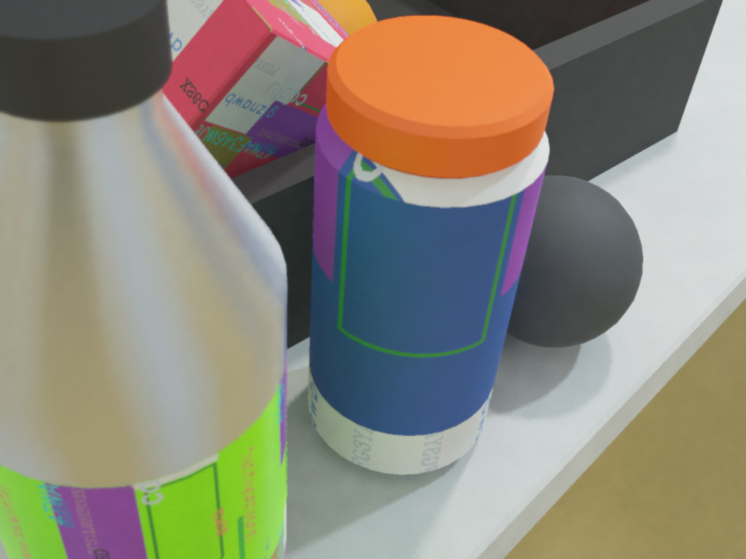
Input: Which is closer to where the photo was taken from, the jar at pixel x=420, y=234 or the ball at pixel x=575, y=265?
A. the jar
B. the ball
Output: A
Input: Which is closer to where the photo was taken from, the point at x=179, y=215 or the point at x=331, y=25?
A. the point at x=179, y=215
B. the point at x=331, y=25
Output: A
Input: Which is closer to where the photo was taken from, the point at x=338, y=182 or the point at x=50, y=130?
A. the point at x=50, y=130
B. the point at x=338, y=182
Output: A
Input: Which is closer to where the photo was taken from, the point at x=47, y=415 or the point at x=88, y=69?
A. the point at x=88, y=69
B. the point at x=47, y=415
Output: A
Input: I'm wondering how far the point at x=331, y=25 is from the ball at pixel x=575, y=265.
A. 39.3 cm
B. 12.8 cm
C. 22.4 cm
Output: B
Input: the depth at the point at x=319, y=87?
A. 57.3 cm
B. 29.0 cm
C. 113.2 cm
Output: B
